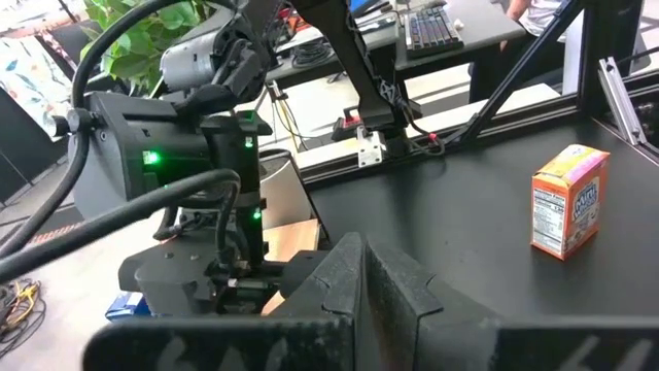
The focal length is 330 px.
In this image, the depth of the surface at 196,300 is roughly 8.2 in.
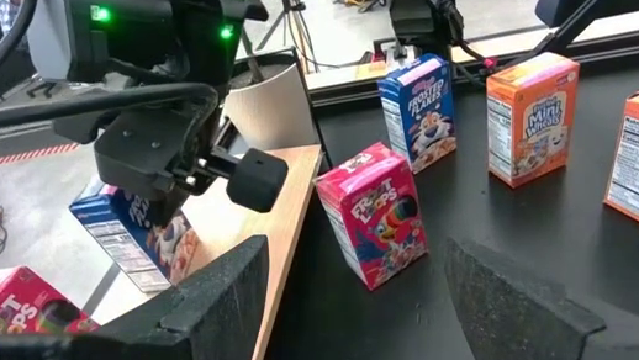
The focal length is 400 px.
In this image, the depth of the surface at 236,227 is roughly 17.6 in.
